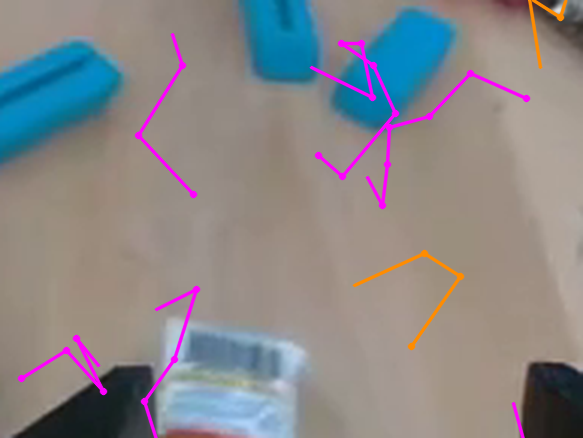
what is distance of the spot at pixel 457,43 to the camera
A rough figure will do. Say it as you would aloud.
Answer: thirty-seven centimetres
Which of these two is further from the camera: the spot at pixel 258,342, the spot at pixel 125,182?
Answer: the spot at pixel 125,182
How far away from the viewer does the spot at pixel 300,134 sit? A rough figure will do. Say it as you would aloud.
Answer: thirty-two centimetres
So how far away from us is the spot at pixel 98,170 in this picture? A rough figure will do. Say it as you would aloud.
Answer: twenty-nine centimetres
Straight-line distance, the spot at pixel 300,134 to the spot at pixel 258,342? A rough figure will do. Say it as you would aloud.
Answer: ten centimetres
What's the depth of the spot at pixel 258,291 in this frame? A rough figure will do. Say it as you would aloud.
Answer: twenty-seven centimetres
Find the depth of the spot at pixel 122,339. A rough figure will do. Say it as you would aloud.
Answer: twenty-five centimetres
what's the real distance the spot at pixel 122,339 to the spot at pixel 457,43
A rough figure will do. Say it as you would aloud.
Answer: nineteen centimetres
